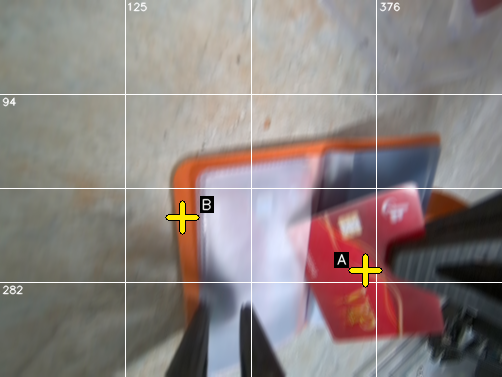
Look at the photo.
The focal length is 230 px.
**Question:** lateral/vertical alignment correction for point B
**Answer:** 0.01 metres left / 0.04 metres up.

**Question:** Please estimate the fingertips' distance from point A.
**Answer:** 0.08 metres.

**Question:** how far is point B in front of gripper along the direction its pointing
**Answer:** 0.01 metres.

